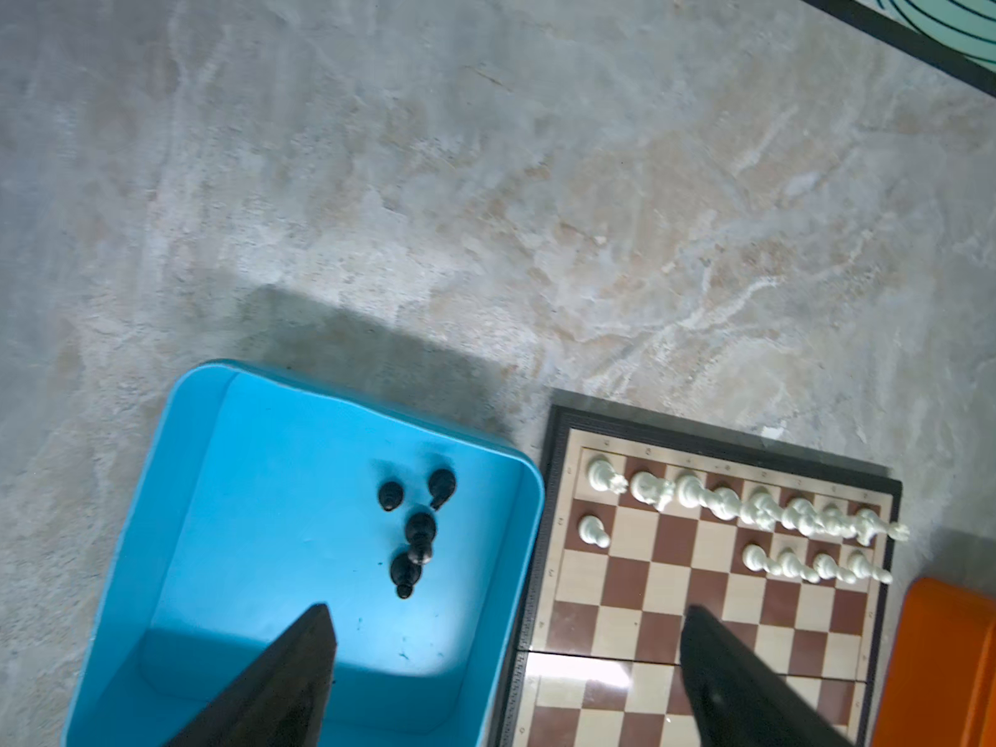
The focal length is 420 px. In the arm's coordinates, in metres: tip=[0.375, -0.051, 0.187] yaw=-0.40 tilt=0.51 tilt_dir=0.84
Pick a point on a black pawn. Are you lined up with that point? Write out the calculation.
Black pawn: pixel (442, 483)
Going straight down, the gripper lands at: (455, 481)
Error right in the picture: about -0.007 m
Error up in the picture: about -0.002 m
Picture right, in the arm's axes = (cos(yaw), sin(yaw)) = (cos(-0.40), sin(-0.40)) = (0.921, -0.389)
Picture up, in the arm's axes = (-sin(yaw), cos(yaw)) = (0.389, 0.921)
Move = error right * picture right + error up * picture up = -0.007 * (0.921, -0.389) + (-0.002) * (0.389, 0.921) = (-0.007, 0.001) m
New position = tip + move = (0.375, -0.051) + (-0.007, 0.001) = (0.368, -0.050) m
Distance to move = sqrt((-0.007)^2 + 0.001^2) = 0.007 m
Lined up (within 0.02 m)? 0.007 < 0.02, so yes
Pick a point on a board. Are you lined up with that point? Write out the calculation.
Board: pixel (596, 688)
Going straight down, the gripper lands at: (455, 481)
Error right in the picture: about 0.092 m
Error up in the picture: about -0.134 m
Picture right, in the arm's axes = (cos(yaw), sin(yaw)) = (cos(-0.40), sin(-0.40)) = (0.921, -0.389)
Picture up, in the arm's axes = (-sin(yaw), cos(yaw)) = (0.389, 0.921)
Move = error right * picture right + error up * picture up = 0.092 * (0.921, -0.389) + (-0.134) * (0.389, 0.921) = (0.033, -0.159) m
New position = tip + move = (0.375, -0.051) + (0.033, -0.159) = (0.408, -0.210) m
Distance to move = sqrt(0.033^2 + (-0.159)^2) = 0.162 m
Lined up (within 0.02 m)? 0.162 >= 0.02, so no
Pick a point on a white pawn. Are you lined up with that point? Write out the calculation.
White pawn: pixel (591, 530)
Going straight down, the gripper lands at: (455, 481)
Error right in the picture: about 0.085 m
Error up in the picture: about -0.032 m
Picture right, in the arm's axes = (cos(yaw), sin(yaw)) = (cos(-0.40), sin(-0.40)) = (0.921, -0.389)
Picture up, in the arm's axes = (-sin(yaw), cos(yaw)) = (0.389, 0.921)
Move = error right * picture right + error up * picture up = 0.085 * (0.921, -0.389) + (-0.032) * (0.389, 0.921) = (0.066, -0.063) m
New position = tip + move = (0.375, -0.051) + (0.066, -0.063) = (0.441, -0.114) m
Distance to move = sqrt(0.066^2 + (-0.063)^2) = 0.091 m
Lined up (within 0.02 m)? 0.091 >= 0.02, so no
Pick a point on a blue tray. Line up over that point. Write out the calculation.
Blue tray: pixel (259, 533)
Going straight down, the gripper lands at: (455, 481)
Error right in the picture: about -0.112 m
Error up in the picture: about -0.029 m
Picture right, in the arm's axes = (cos(yaw), sin(yaw)) = (cos(-0.40), sin(-0.40)) = (0.921, -0.389)
Picture up, in the arm's axes = (-sin(yaw), cos(yaw)) = (0.389, 0.921)
Move = error right * picture right + error up * picture up = -0.112 * (0.921, -0.389) + (-0.029) * (0.389, 0.921) = (-0.114, 0.017) m
New position = tip + move = (0.375, -0.051) + (-0.114, 0.017) = (0.261, -0.034) m
Distance to move = sqrt((-0.114)^2 + 0.017^2) = 0.115 m
Already lined up (within 0.02 m)? 0.115 >= 0.02, so no
